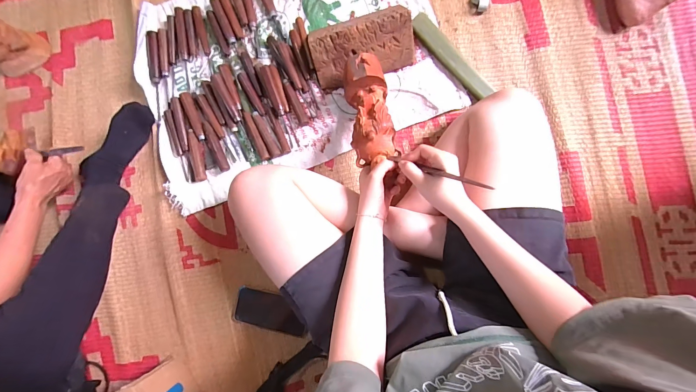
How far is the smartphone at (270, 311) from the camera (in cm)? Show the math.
Opposite edges: (234, 312), (306, 330)
Physical size across the line of sight ~ 16.3 cm
Size in pixels = sqrt((306 - 234)**2 + (330 - 312)**2) = 74 px
Focal length ~ 300 px
Distance from the camera = focal length * physical size / size in pixels = 300 * 16.3 / 74 = 66.1 cm
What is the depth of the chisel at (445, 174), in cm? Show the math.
Opposite edges: (388, 157), (492, 189)
Physical size across the line of sight ~ 16.1 cm
Size in pixels = sqrt((492 - 388)**2 + (189 - 157)**2) = 109 px
Distance from the camera = focal length * physical size / size in pixels = 300 * 16.1 / 109 = 44.3 cm
